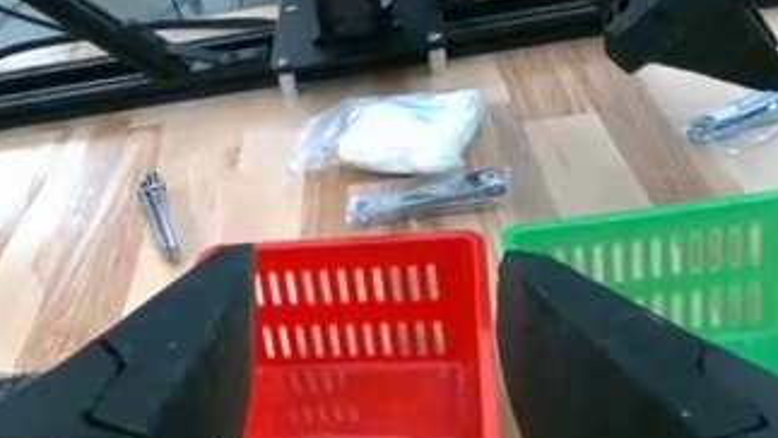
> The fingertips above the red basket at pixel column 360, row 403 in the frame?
Yes
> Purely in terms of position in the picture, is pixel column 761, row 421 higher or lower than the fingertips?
Lower
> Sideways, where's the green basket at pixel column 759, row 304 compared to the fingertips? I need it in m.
0.162 metres right
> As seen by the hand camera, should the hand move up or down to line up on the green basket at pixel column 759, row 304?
Down
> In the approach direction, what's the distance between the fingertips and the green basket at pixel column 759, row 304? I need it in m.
0.156 metres
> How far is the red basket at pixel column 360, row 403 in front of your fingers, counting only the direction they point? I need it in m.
0.157 metres
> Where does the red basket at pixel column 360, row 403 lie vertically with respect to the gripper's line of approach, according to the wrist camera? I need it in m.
0.150 metres down
